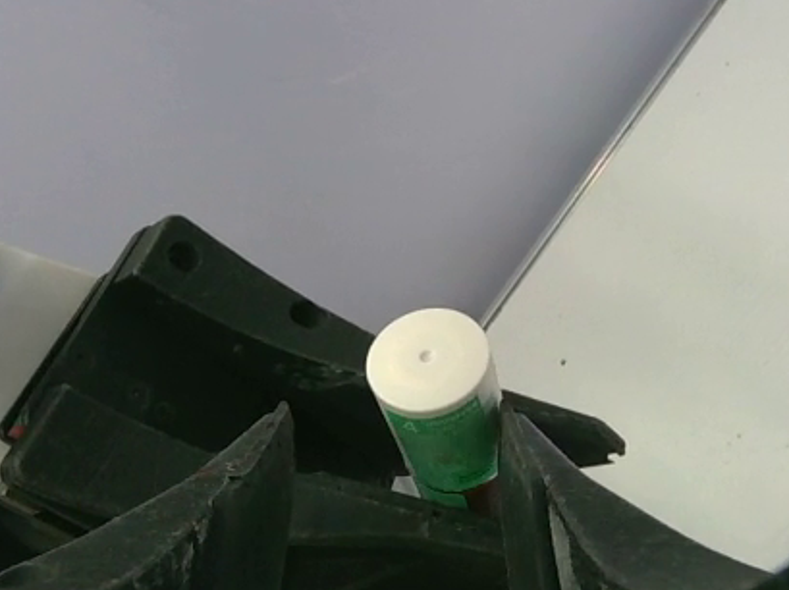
Measured against the claw, the green label lies right.
